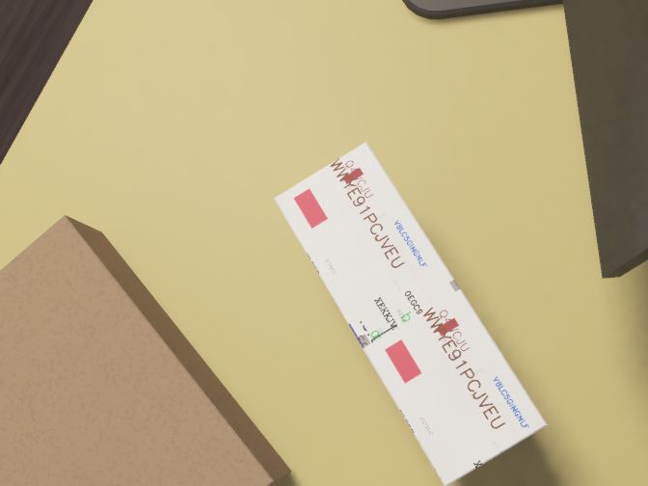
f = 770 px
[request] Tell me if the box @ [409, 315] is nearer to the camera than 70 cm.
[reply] Yep
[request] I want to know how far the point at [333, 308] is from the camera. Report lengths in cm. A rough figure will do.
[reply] 49 cm
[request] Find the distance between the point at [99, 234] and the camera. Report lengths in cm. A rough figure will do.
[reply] 50 cm
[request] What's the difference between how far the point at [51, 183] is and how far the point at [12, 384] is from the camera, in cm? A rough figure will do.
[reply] 8 cm
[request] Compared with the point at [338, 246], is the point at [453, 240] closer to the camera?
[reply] Nope
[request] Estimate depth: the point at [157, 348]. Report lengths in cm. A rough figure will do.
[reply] 44 cm
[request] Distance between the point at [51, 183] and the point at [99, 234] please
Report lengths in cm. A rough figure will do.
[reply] 6 cm
